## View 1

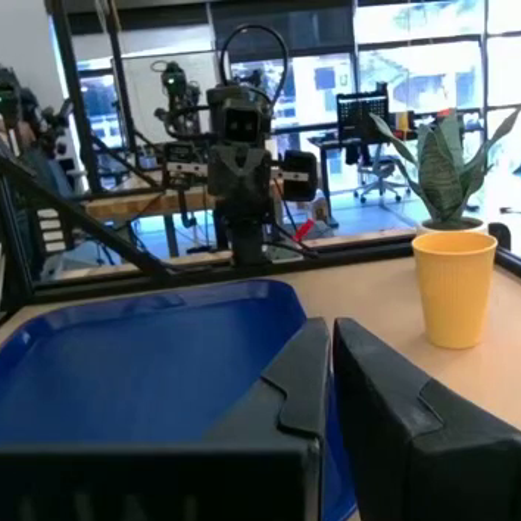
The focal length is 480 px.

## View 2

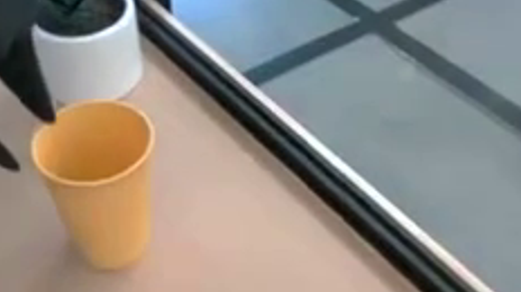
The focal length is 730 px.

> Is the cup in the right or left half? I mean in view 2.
left
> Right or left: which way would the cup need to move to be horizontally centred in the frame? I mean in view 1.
left
